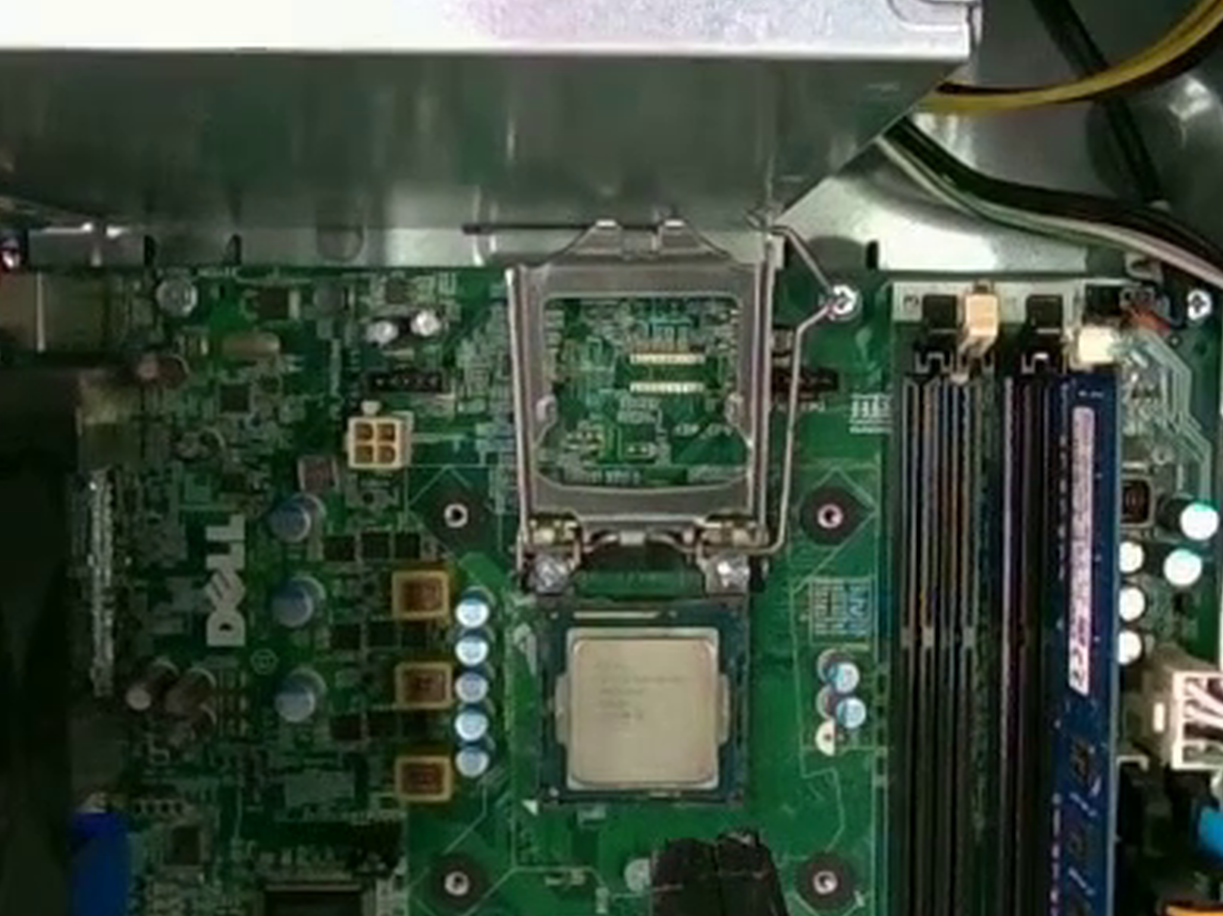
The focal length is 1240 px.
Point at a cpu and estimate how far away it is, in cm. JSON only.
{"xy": [644, 707], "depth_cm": 24.9}
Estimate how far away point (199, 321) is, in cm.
25.0
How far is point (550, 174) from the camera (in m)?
0.182
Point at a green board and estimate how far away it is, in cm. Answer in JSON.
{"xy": [268, 544], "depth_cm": 25.2}
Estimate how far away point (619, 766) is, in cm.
24.9
